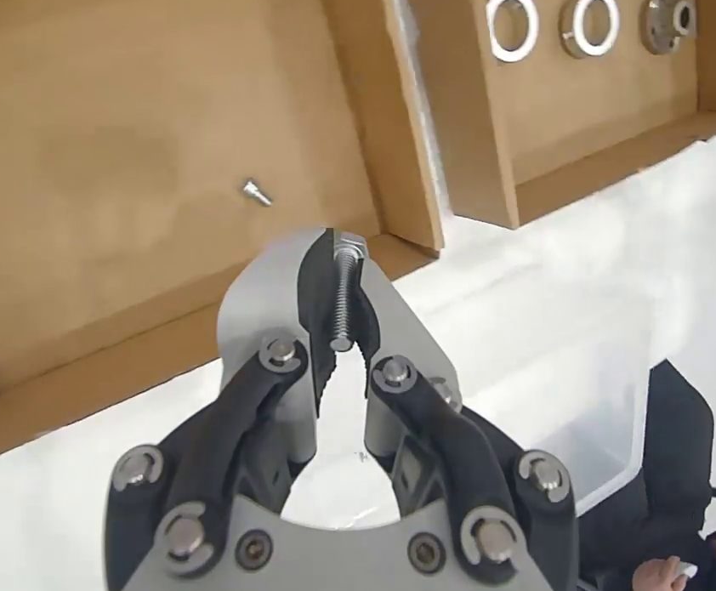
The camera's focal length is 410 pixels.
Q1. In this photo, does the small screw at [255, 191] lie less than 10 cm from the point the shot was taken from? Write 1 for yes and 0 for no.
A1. 0

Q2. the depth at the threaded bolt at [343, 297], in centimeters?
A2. The threaded bolt at [343, 297] sits about 12.8 cm away.

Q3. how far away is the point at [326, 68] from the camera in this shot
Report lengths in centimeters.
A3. 25.2 cm from the camera.

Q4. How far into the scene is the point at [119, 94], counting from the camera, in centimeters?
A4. Around 21.5 cm.

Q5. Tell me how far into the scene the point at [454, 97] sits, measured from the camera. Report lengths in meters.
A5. Looks like 0.261 m.

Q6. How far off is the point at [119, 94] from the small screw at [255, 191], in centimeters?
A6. ~9.4 cm

